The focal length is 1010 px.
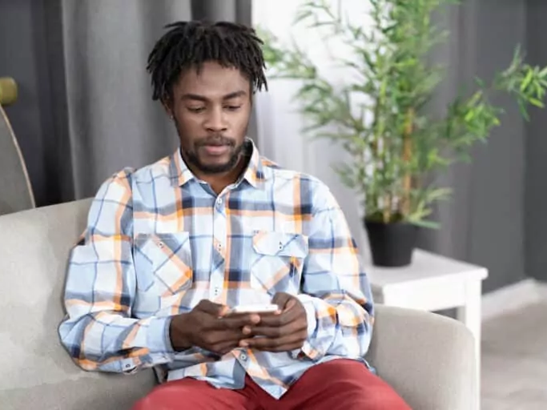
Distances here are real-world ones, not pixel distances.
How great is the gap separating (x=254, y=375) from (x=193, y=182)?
353 millimetres

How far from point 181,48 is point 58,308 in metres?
0.49

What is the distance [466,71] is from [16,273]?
178 centimetres

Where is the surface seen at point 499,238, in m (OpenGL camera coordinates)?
(0.78, -0.12, -3.51)

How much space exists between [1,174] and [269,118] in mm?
799

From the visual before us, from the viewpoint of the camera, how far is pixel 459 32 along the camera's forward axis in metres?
2.97

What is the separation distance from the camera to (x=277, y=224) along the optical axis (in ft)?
5.81

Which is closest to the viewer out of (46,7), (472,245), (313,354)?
(313,354)

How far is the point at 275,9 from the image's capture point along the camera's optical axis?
2.66 m

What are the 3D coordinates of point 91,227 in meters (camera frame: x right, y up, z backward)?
(-0.31, -0.04, -1.71)

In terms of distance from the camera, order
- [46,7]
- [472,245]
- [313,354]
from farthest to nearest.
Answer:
[472,245] → [46,7] → [313,354]

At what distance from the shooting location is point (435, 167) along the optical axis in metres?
2.85

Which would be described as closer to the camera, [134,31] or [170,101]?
[170,101]

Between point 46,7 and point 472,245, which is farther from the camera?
point 472,245

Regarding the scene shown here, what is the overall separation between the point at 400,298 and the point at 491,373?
74 centimetres

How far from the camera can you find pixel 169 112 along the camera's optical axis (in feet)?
5.91

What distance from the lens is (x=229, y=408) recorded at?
1.63 metres

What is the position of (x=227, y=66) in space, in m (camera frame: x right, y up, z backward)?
(-0.08, 0.23, -1.72)

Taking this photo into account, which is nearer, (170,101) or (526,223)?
(170,101)

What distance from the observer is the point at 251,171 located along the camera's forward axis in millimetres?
1777

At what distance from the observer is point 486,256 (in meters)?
3.46

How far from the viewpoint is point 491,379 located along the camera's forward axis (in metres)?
2.88

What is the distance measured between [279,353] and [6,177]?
2.36 feet
